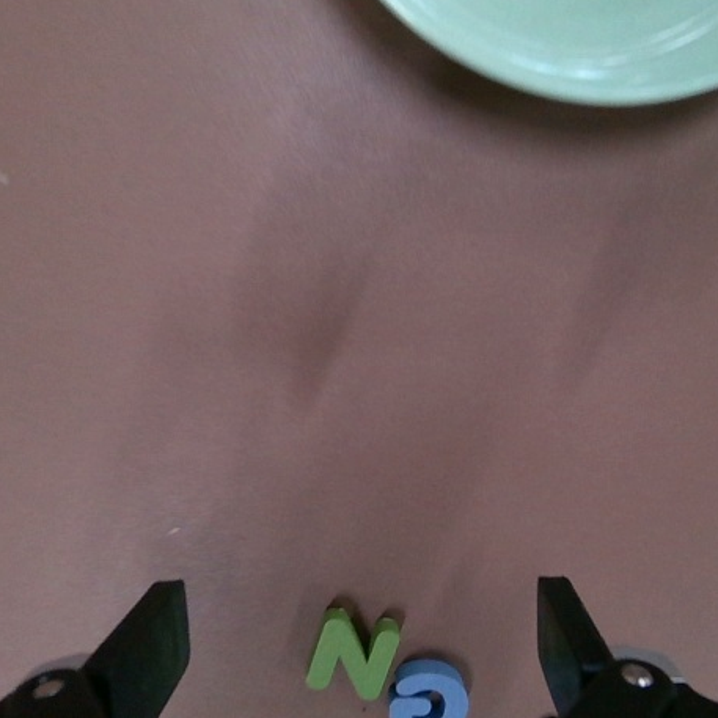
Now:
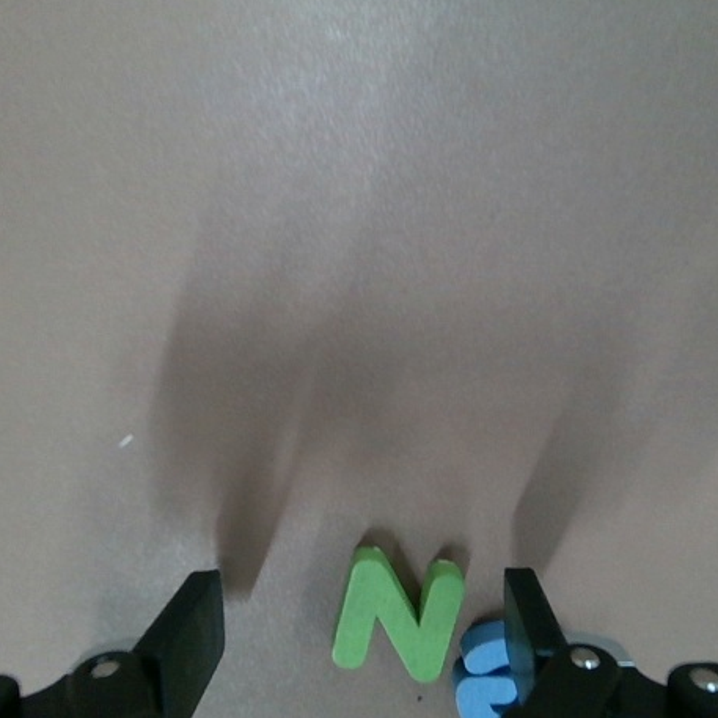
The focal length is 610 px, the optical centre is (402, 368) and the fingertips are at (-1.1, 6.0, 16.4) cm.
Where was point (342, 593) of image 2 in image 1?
[316, 638]
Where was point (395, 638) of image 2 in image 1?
[350, 670]
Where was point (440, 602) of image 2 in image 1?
[383, 646]
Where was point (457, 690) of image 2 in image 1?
[390, 706]
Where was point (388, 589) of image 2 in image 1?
[348, 637]
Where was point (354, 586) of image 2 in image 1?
[325, 634]
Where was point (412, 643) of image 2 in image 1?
[361, 673]
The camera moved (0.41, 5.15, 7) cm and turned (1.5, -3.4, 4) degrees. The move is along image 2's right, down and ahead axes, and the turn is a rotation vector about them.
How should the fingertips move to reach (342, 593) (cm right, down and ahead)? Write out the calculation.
Match in image 1: (316, 638)
Lens distortion: small
Without the rotation = (316, 638) rotated by (-1.5, 3.4, -4) degrees = (371, 660)
Shift in y = 660 - 593 = 67 px
Pixels from centre = 660 - 368 = 292 px
Depth = (focal length * move down - pixels from centre * move ahead) / shift = (610 * 5.15 - 292 * 7) / 67 = (3141.5 - 2044) / 67 = 1097.5 / 67 = 16.4 cm
Right of the camera = (x - centre x) * depth / focal length = (342 - 402) * 16.4 / 610 = -1.6 cm
Down from the camera = (y - centre y) * depth / focal length = (593 - 368) * 16.4 / 610 = 6.0 cm
From the fingertips = (right, down, depth) - fingertips = (-1.6, 6.0, 16.4) - (-1.1, 6.0, 16.4) = (-0.5, 0.0, 0.0) cm
Between the fingers? yes
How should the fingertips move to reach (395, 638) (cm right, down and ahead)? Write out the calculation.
Match in image 1: (350, 670)
Lens distortion: small
Without the rotation = (350, 670) rotated by (-1.5, 3.4, -4) degrees = (408, 691)
Shift in y = 691 - 638 = 53 px
Pixels from centre = 691 - 368 = 323 px
Depth = (focal length * move down - pixels from centre * move ahead) / shift = (610 * 5.15 - 323 * 7) / 53 = (3141.5 - 2261) / 53 = 880.5 / 53 = 16.6 cm
Right of the camera = (x - centre x) * depth / focal length = (395 - 402) * 16.6 / 610 = -0.2 cm
Down from the camera = (y - centre y) * depth / focal length = (638 - 368) * 16.6 / 610 = 7.3 cm
From the fingertips = (right, down, depth) - fingertips = (-0.2, 7.3, 16.6) - (-1.1, 6.0, 16.4) = (0.9, 1.3, 0.2) cm
Between the fingers? maybe
